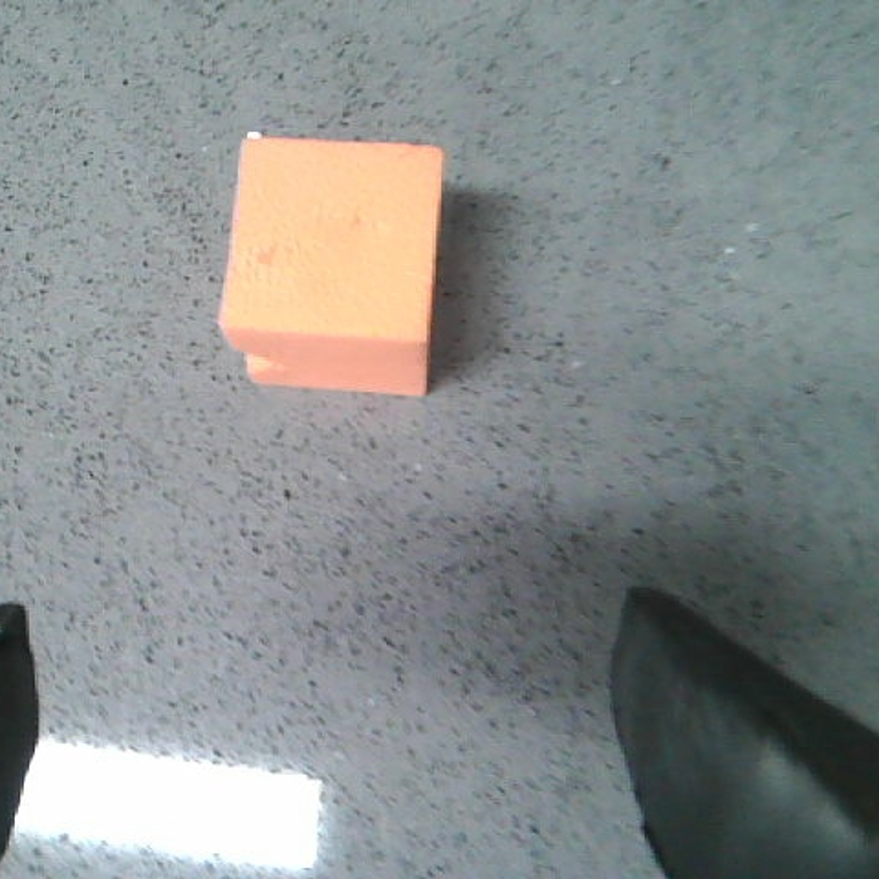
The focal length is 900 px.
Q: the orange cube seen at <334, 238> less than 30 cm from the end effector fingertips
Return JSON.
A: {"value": true}
